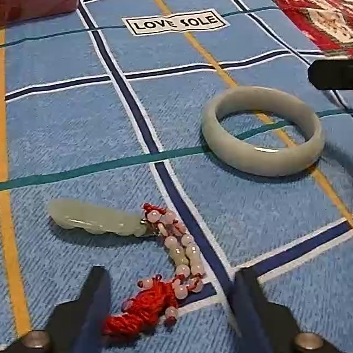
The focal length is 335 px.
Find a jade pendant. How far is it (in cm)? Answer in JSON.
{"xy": [101, 220], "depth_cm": 13.7}
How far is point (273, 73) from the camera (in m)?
0.242
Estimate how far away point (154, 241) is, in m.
0.138
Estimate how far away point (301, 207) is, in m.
0.158
